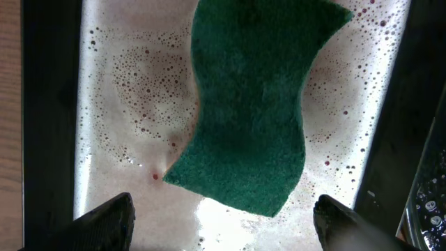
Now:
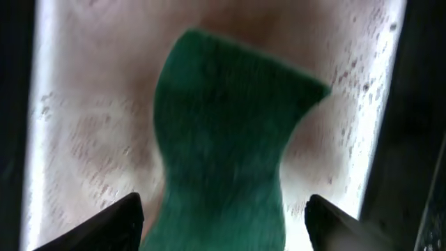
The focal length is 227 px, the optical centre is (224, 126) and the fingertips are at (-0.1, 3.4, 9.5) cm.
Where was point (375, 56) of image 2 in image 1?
out of view
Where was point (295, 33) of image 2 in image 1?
out of view
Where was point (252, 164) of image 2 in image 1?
[279, 84]
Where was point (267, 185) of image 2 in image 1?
[291, 107]
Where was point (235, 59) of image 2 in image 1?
out of view
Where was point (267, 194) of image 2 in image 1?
[291, 115]
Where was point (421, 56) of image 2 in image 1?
out of view
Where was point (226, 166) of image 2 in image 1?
[256, 84]
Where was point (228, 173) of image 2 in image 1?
[258, 90]
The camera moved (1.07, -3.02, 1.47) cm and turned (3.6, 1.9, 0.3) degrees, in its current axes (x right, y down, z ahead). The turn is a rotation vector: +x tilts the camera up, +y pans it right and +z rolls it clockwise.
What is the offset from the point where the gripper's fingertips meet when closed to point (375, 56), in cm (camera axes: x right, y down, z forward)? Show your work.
Same point in image 1: out of view, so can't triangulate
Depth ≈ 11.7 cm
Right of the camera = (x − centre x) × depth ÷ focal length = (375 − 224) × 11.7 ÷ 227 = 7.8 cm
Down from the camera = (y − centre y) × depth ÷ focal length = (56 − 126) × 11.7 ÷ 227 = -3.6 cm
Offset = (right, down, depth) − fingertips = (7.8, -3.6, 11.7) − (-0.1, 3.4, 9.5) = (7.9, -7.0, 2.2) cm
Between the fingers? no
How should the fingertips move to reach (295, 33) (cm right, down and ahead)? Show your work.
Same point in image 1: out of view, so can't triangulate
Depth ≈ 11.4 cm
Right of the camera = (x − centre x) × depth ÷ focal length = (295 − 224) × 11.4 ÷ 227 = 3.6 cm
Down from the camera = (y − centre y) × depth ÷ focal length = (33 − 126) × 11.4 ÷ 227 = -4.7 cm
Offset = (right, down, depth) − fingertips = (3.6, -4.7, 11.4) − (-0.1, 3.4, 9.5) = (3.7, -8.1, 1.9) cm
Between the fingers? no
